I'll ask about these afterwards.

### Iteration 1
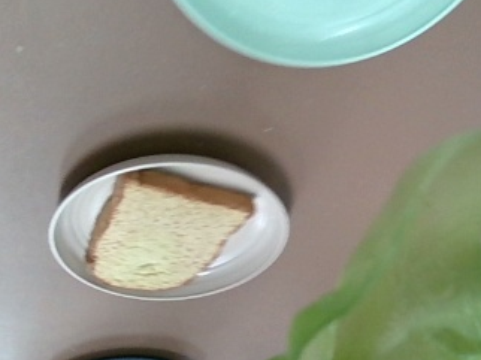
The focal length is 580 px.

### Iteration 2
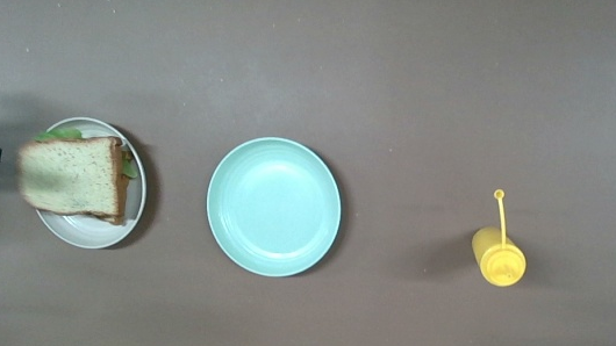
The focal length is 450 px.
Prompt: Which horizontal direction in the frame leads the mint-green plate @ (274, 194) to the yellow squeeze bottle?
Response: Right

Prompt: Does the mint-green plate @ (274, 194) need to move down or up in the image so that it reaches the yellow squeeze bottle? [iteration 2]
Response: Down

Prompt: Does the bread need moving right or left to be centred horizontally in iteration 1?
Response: Right

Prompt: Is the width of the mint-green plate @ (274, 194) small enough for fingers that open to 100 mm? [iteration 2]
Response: No

